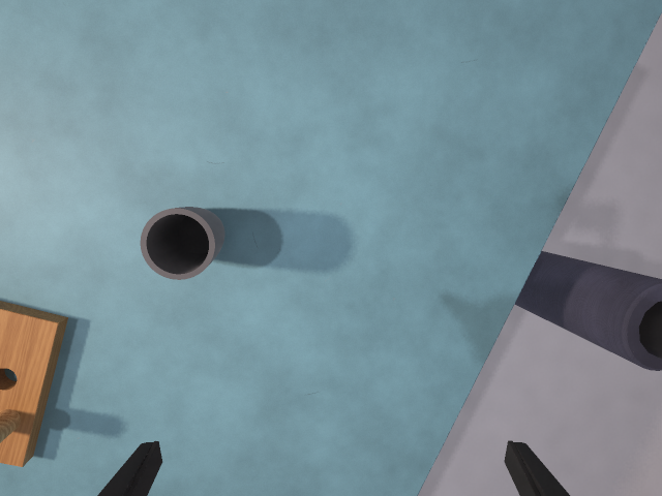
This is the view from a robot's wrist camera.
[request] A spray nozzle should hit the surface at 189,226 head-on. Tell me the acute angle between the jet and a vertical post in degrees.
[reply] 0°
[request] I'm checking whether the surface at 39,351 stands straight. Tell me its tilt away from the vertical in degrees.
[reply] 90°
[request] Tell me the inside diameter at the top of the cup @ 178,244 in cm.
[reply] 4.2 cm
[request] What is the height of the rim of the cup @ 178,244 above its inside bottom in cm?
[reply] 7.5 cm
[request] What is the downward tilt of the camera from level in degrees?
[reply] 80°
